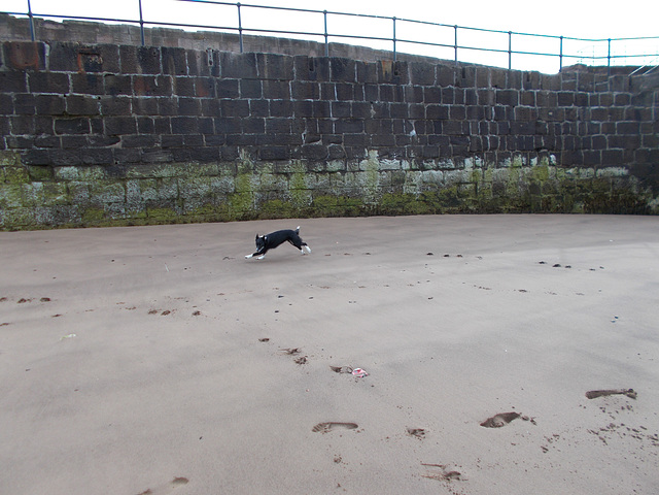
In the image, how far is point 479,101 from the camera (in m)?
10.0

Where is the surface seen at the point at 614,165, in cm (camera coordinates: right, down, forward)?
(661, -190, 1112)

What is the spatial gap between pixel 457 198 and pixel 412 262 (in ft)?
17.4

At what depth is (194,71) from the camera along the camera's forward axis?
781cm

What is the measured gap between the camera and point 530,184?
10625 millimetres

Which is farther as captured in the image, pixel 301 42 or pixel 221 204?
pixel 301 42

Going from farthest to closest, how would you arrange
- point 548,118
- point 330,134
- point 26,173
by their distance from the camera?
point 548,118, point 330,134, point 26,173

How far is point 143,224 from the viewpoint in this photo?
7.79 meters

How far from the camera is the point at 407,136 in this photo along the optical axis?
372 inches

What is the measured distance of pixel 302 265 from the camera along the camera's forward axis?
513 cm

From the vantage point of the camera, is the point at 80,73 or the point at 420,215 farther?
the point at 420,215

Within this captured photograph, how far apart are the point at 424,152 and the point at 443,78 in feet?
5.00

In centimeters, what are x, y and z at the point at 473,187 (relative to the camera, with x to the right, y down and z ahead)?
(305, -128, 1016)

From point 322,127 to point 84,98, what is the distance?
3886 millimetres

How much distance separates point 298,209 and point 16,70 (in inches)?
186

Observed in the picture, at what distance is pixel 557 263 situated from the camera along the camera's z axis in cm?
502

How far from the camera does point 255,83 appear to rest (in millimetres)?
8211

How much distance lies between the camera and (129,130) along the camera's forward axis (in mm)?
7535

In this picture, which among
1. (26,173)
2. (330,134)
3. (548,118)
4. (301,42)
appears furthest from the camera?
(301,42)

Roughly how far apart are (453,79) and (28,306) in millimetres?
8661

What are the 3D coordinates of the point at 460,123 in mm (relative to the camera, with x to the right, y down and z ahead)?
(2711, -2562, 9891)

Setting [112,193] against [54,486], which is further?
[112,193]

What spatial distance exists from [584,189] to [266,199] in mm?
7422
